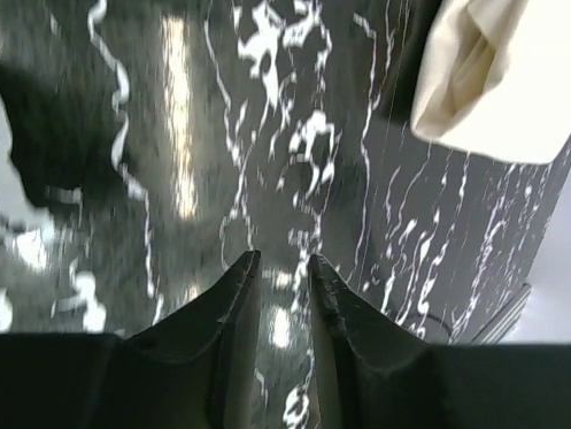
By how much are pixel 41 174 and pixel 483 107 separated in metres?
0.205

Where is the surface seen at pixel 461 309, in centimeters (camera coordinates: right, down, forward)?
(20.7, 11.2, 52.6)

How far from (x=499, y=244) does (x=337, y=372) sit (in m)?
0.509

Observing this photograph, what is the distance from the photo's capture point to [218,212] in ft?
0.615

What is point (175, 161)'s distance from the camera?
0.162 m

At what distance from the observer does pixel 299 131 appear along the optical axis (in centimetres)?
20.2

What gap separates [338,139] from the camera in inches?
8.87

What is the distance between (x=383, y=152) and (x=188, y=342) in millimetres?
207

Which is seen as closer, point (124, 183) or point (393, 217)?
point (124, 183)

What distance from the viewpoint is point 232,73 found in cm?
16.4

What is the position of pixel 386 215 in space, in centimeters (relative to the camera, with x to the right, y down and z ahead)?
(6.7, 0.1, 29.5)

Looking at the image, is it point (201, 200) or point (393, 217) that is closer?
point (201, 200)

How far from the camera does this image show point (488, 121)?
9.61 inches

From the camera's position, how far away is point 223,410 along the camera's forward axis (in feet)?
0.234

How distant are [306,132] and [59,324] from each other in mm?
127

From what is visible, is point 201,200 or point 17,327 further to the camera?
point 201,200

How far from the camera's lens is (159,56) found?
0.142m

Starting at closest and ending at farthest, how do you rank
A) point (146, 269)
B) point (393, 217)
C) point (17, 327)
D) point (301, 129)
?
point (17, 327), point (146, 269), point (301, 129), point (393, 217)

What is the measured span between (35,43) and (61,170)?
0.120ft

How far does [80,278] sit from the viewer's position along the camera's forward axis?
15.4cm

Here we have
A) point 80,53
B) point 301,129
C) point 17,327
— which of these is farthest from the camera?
point 301,129

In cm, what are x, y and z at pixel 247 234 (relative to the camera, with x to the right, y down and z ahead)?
(-1.7, 0.9, 20.6)
